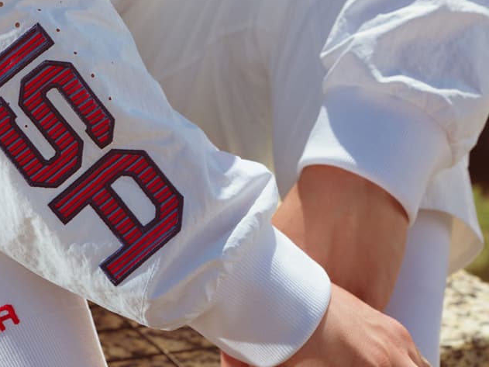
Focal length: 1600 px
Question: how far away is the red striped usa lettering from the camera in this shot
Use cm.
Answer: 100.6

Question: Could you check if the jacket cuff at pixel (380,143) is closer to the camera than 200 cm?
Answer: yes

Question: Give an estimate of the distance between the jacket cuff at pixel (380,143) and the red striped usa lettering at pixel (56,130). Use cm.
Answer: 26.1

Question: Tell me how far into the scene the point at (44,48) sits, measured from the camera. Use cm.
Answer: 101.5

